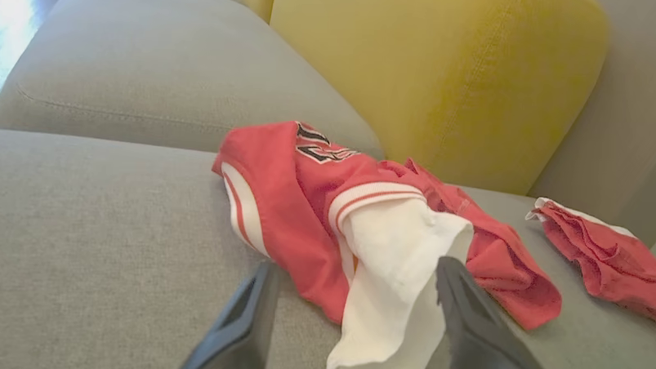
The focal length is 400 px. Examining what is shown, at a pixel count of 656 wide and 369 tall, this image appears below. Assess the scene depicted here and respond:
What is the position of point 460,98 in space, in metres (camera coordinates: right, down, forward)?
(0.214, -0.138, 0.651)

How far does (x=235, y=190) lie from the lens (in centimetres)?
25.9

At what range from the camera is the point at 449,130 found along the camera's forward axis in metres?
0.673

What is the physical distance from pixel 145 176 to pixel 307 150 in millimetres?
133

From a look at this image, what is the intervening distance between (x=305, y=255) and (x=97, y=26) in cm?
66.1

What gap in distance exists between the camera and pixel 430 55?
703mm

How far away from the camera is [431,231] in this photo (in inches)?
8.23

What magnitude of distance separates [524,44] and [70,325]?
26.10 inches

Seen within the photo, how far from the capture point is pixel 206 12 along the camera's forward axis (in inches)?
42.03

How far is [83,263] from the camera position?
8.82 inches

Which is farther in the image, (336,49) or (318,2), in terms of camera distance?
(318,2)

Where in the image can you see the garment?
[372, 236]

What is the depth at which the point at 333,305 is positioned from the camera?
0.229 meters

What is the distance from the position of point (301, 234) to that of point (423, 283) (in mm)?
85

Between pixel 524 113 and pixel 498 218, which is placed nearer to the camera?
pixel 498 218

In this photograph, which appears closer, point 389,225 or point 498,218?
point 389,225

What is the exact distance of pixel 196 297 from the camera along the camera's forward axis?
22.3 centimetres

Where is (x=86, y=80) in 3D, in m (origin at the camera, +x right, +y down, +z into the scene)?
(-0.301, -0.128, 0.531)
